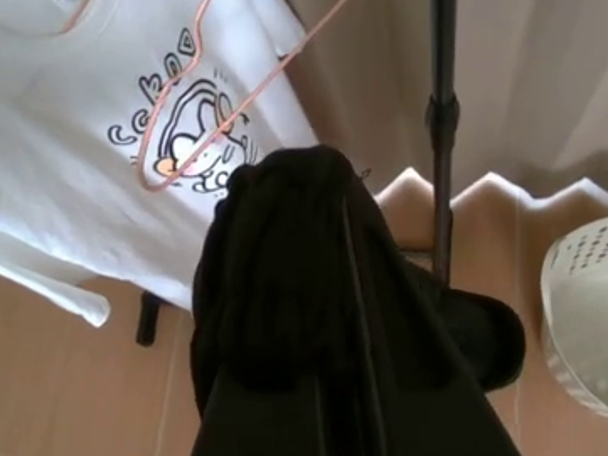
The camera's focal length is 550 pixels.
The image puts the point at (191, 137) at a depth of seventy-two centimetres.
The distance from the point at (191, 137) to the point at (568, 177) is ninety-three centimetres.
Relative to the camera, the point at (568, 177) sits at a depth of one hundred twenty-seven centimetres.
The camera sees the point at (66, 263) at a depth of sixty-one centimetres.
